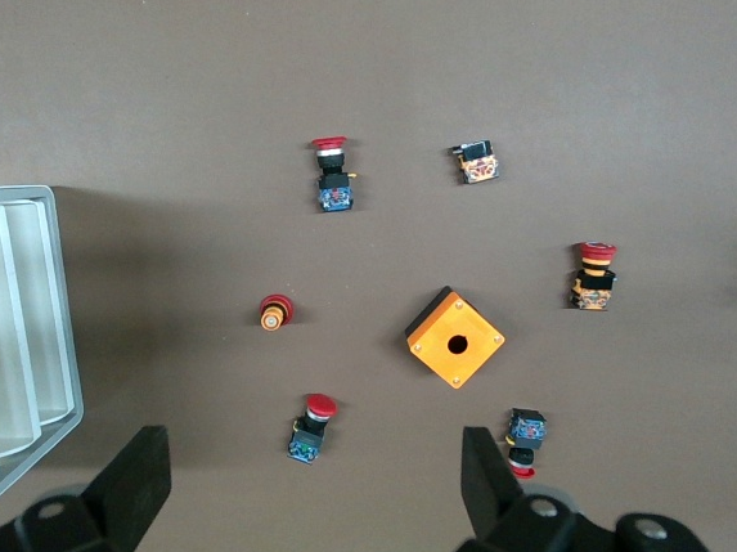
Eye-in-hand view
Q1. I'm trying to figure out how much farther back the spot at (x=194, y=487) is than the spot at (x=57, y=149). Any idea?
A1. 9.0 cm.

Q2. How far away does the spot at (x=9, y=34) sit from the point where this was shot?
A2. 51.1 cm.

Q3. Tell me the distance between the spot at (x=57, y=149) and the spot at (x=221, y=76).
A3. 20.0 cm.

